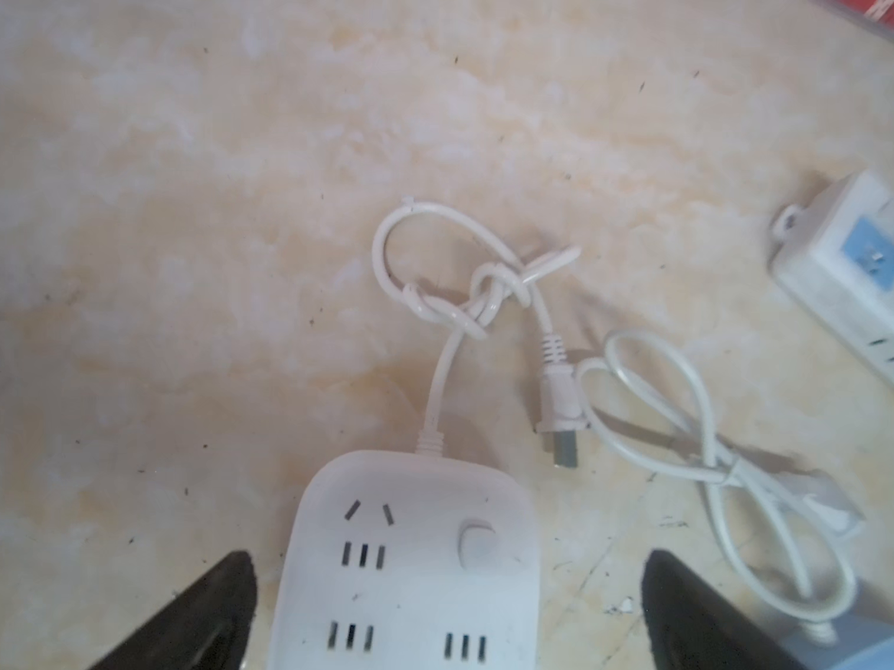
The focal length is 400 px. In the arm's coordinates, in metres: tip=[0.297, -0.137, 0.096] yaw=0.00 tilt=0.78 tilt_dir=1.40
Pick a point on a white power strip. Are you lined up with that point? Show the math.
White power strip: pixel (858, 239)
Where the gripper would land, going straight down: (419, 538)
Error right in the image ≈ 0.248 m
Error up in the image ≈ 0.141 m
Image right, in the arm's axes = (cos(yaw), sin(yaw)) = (cos(0.00), sin(0.00)) = (1.000, 0.000)
Image up, in the arm's axes = (-sin(yaw), cos(yaw)) = (0.000, 1.000)
Move = error right × image right + error up × image up = 0.248 × (1.000, 0.000) + 0.141 × (0.000, 1.000) = (0.248, 0.141) m
Goal = tip + move = (0.297, -0.137) + (0.248, 0.141) = (0.545, 0.004) m
Length of the move = √(0.248² + 0.141²) = 0.285 m
Lined up (within 0.02 m)? 0.285 ≥ 0.02, so no
